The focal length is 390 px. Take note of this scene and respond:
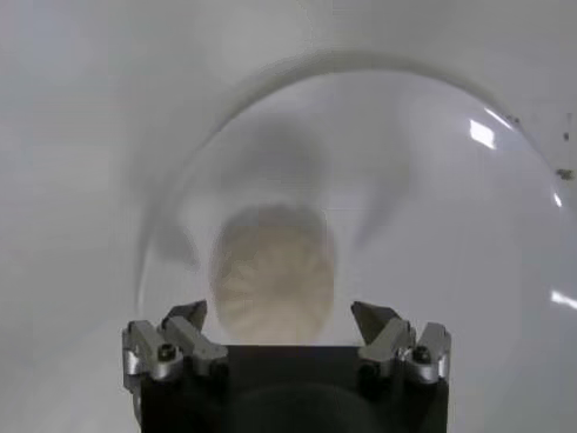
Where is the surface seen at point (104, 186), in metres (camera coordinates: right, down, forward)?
(-0.126, -0.020, 0.258)

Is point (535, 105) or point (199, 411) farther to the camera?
point (535, 105)

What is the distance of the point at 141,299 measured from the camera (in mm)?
251

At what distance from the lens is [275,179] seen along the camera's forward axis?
0.907 ft

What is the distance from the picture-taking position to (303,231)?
28.2cm

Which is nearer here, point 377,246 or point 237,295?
point 237,295

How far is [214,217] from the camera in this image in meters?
0.264

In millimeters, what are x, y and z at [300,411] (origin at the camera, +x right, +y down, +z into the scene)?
(4, 63, 127)

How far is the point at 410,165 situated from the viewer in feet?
0.967

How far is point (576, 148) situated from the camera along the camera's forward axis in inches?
12.92

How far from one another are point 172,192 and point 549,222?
0.926 ft

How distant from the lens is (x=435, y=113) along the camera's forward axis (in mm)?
287

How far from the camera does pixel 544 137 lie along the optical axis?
1.059ft

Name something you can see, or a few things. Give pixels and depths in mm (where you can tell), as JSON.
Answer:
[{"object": "plate", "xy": [495, 237], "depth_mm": 307}, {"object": "baozi", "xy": [273, 279]}]

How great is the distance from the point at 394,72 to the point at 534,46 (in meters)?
0.133

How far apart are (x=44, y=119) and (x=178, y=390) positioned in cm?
21.2

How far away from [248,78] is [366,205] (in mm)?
125

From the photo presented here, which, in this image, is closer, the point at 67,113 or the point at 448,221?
the point at 67,113
